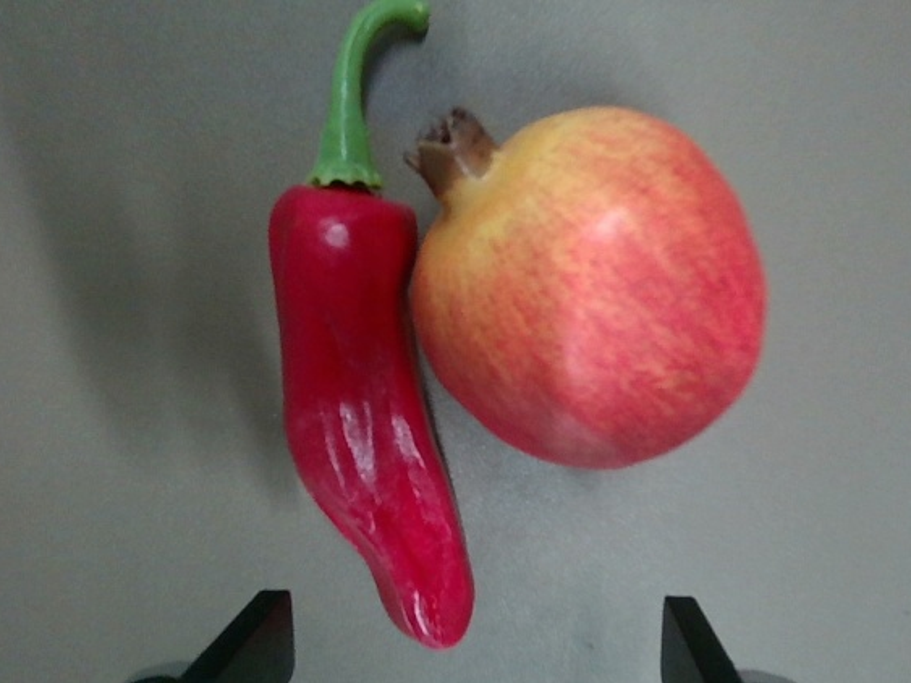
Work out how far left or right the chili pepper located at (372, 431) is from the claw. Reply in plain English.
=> 0.024 m to the left, more or less.
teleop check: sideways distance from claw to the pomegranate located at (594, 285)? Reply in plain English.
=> Best guess: 0.024 m to the right.
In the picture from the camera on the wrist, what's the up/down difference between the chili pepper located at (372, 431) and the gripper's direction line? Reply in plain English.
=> It's 0.055 m up.
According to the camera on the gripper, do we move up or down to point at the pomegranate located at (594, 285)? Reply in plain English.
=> Nudge it up.
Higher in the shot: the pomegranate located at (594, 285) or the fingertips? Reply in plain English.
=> The pomegranate located at (594, 285) is higher in the shot.
